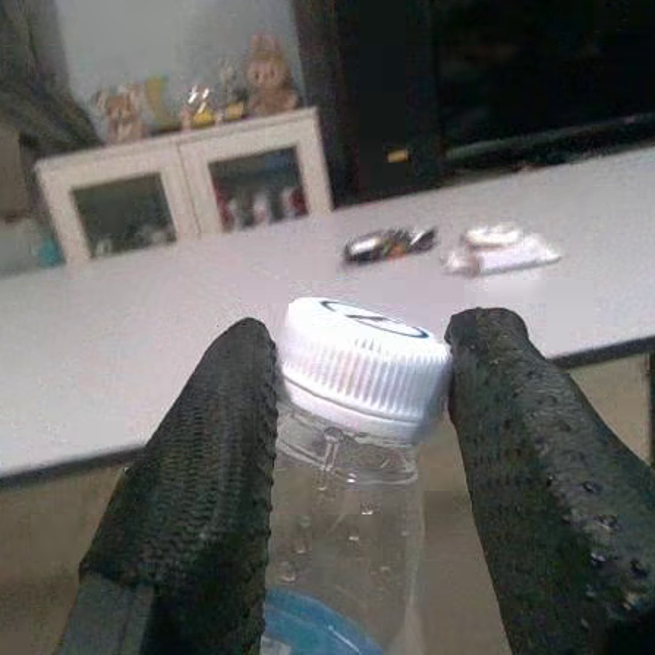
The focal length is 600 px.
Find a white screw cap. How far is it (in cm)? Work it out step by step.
Pixel: (365, 369)
Endpoints: (278, 343), (445, 399)
Apparent size = √((445 − 278)² + (399 − 343)²) = 176 px
Real size ≈ 2.8 cm
Distance = focal length × real size / apparent size = 600 × 2.8 / 176 = 9.5 cm
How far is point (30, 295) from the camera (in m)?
0.916
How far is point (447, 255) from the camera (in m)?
0.718
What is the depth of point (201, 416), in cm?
7.0
